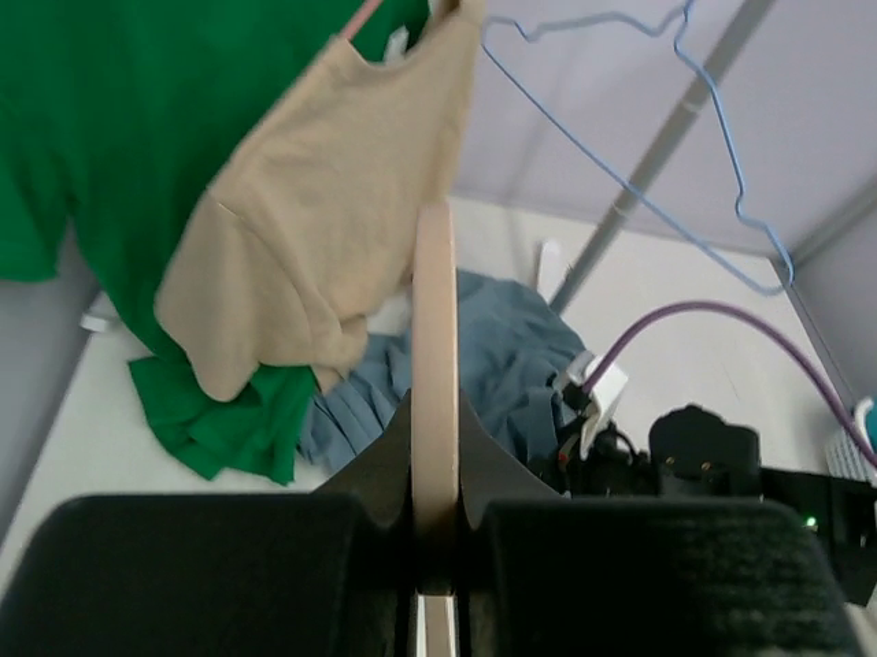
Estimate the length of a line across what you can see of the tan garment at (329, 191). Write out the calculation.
Real span ~ 35.7 cm
Edges: (212, 396), (410, 52)
Span in the image = sqrt((410 - 212)**2 + (396 - 52)**2) = 397 px
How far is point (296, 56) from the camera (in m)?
0.496
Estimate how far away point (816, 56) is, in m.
0.750
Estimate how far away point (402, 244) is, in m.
0.686
